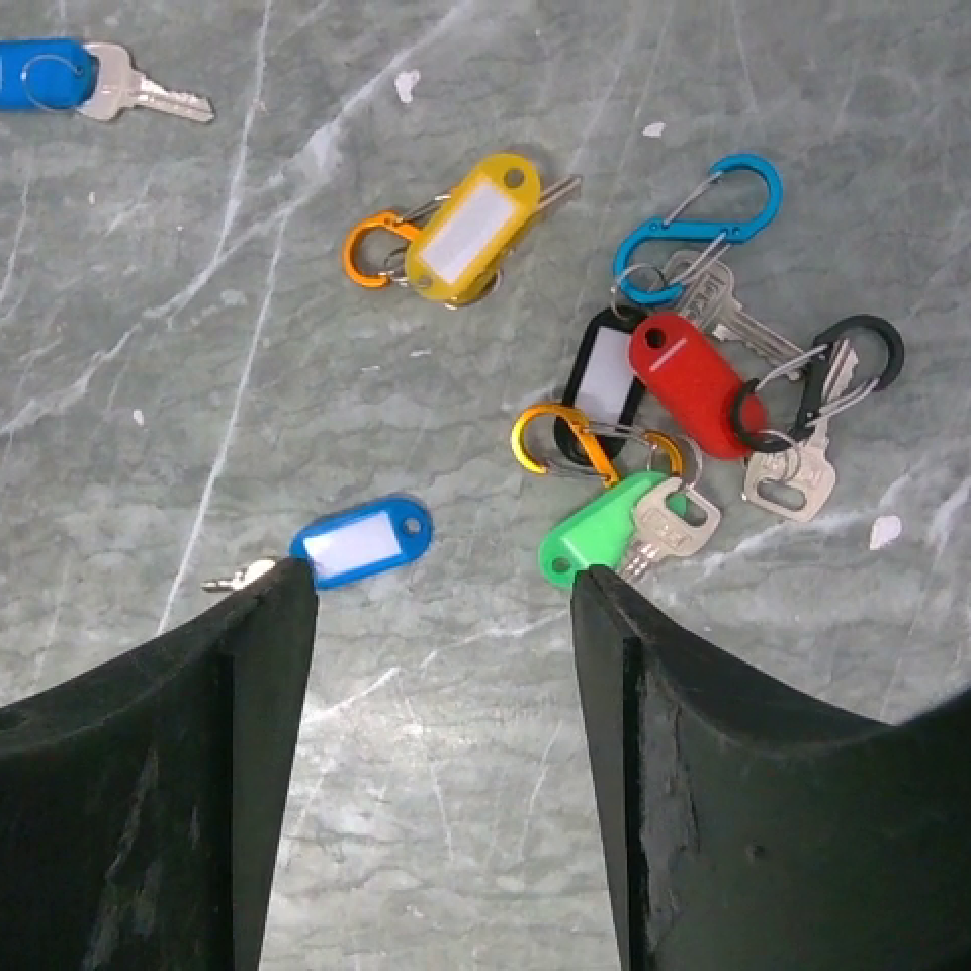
Which side of the blue-tagged key at x=17, y=75, right or left from the camera's view, can a gripper come in from sideways with no risk of bumping the green key tag at x=591, y=537? -> left
Which vertical edge of the frame is the closest one to the blue-tagged key at x=17, y=75, left or right? -> left
If pixel rows were numbered from the bottom of the photo upward, which of the blue-tagged key at x=17, y=75 or the green key tag at x=591, y=537 would sit on a higher-numbered row? -> the blue-tagged key
